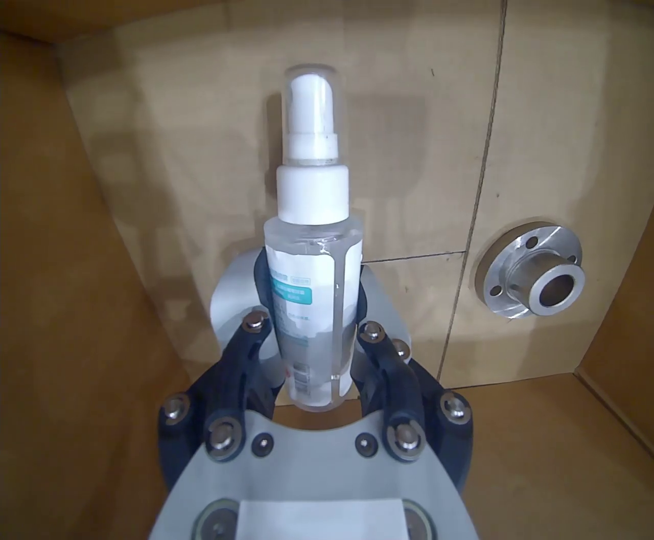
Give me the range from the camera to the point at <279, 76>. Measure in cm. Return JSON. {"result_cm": 12.0}
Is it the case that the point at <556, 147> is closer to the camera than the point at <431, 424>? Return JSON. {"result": false}
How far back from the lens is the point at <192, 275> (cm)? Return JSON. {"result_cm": 17.5}
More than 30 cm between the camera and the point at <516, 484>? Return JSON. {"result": false}
